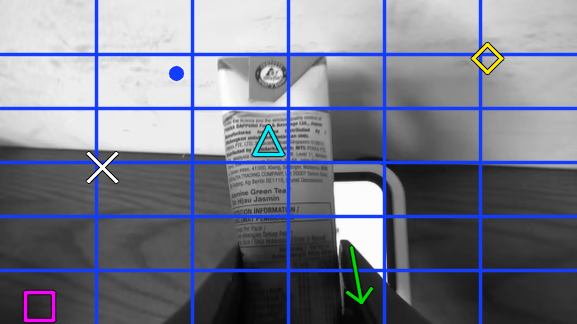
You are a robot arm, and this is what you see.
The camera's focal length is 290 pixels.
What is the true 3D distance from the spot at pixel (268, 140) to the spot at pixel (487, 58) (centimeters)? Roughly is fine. 15 cm
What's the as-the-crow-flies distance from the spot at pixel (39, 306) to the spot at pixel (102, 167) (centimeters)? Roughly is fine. 15 cm
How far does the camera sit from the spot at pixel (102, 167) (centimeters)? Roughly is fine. 35 cm
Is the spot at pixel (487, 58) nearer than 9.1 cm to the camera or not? No
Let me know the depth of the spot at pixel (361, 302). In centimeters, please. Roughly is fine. 7 cm
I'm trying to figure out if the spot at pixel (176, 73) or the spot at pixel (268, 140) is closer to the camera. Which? The spot at pixel (268, 140)
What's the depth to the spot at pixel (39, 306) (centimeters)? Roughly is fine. 29 cm
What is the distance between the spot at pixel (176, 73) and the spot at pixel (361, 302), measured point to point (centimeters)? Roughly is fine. 20 cm
